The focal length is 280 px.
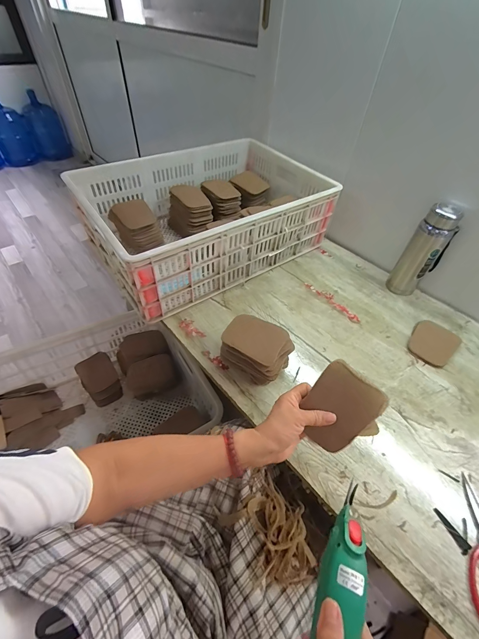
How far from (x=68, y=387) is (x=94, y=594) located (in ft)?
2.799

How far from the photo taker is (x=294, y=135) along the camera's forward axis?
944mm

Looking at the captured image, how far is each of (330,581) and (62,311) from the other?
162.9 cm

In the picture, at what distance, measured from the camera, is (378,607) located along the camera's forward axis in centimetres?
74.8

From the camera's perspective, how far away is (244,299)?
0.729m

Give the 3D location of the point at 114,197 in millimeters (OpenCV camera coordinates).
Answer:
(-367, -359, 828)

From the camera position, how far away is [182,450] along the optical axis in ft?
1.198

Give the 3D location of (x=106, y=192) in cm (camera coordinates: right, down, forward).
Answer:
(-38.4, -36.7, 81.4)

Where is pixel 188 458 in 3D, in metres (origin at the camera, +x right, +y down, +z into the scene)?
(-0.066, 0.179, 0.361)

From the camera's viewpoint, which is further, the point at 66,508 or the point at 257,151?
the point at 257,151

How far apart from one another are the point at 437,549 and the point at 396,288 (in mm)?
574

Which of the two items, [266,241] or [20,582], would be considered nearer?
[20,582]

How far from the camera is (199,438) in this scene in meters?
0.380

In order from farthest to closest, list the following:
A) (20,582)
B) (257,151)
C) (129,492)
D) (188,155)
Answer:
1. (257,151)
2. (188,155)
3. (129,492)
4. (20,582)

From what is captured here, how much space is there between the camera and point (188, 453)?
0.364 metres

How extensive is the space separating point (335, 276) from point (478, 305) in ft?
1.136

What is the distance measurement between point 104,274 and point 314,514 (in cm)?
163.4

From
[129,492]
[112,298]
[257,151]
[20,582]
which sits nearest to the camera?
[20,582]

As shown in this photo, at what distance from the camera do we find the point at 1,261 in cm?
180.1

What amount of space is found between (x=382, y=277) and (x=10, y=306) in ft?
5.673

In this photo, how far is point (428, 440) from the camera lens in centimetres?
50.8

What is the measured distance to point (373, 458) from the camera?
48.0 centimetres

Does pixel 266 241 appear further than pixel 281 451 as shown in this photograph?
Yes
